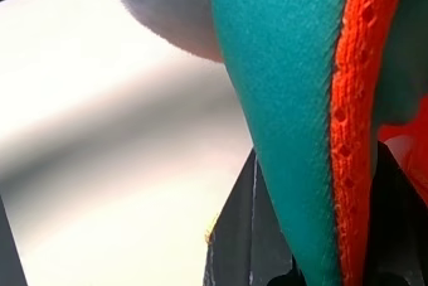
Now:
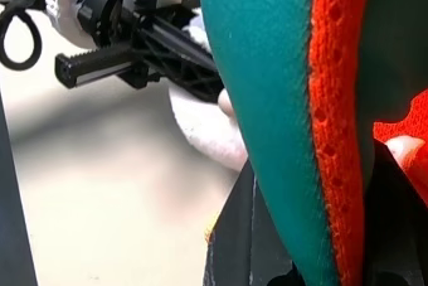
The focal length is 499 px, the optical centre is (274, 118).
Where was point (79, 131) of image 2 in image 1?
[71, 154]
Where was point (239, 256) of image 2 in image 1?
on the gripper
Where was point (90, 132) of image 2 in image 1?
[81, 155]
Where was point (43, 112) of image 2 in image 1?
[31, 139]
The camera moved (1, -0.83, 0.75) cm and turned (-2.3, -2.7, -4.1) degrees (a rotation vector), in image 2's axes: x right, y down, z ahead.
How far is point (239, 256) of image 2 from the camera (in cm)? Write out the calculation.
Same point in image 1: it moves with the camera, so can't triangulate
Depth by eye ≈ 8.3 cm
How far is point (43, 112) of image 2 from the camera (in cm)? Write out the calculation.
Same point in image 1: (31, 139)
Lens distortion: small
Without the rotation = (31, 139) rotated by (2.3, 2.7, 4.1) degrees = (59, 103)
Shift in x = 59 - 43 = 16 px
Pixels from centre = 59 - 274 = -215 px
Depth = (focal length * move right - pixels from centre * move ahead) / shift = (499 * 1 - (-215) * 0.75) / 16 = (499 - (-161.25)) / 16 = 660.25 / 16 = 41.3 cm
